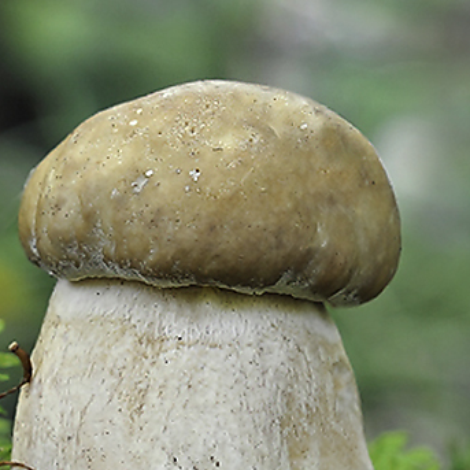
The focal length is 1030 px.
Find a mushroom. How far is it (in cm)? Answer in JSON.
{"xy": [207, 324], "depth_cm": 21.3}
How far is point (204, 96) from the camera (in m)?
0.210
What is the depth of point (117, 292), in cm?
21.8
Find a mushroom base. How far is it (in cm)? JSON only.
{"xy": [199, 424], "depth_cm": 21.0}
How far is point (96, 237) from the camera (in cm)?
20.4
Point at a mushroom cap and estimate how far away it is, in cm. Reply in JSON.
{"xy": [217, 196], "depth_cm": 19.8}
